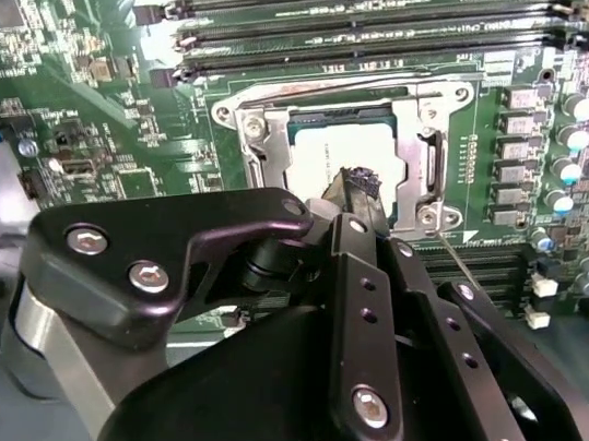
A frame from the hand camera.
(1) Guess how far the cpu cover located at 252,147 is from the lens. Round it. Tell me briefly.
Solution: The z-distance from the camera to the cpu cover located at 252,147 is 18 cm.
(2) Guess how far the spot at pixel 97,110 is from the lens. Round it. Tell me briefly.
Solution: The z-distance from the camera to the spot at pixel 97,110 is 18 cm.
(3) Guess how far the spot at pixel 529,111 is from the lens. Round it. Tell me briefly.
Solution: The z-distance from the camera to the spot at pixel 529,111 is 17 cm.
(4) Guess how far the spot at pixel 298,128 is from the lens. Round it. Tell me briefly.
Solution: The z-distance from the camera to the spot at pixel 298,128 is 17 cm.
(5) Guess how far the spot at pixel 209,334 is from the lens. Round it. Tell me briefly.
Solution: The z-distance from the camera to the spot at pixel 209,334 is 24 cm.
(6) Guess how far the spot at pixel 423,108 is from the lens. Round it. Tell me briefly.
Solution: The z-distance from the camera to the spot at pixel 423,108 is 16 cm.
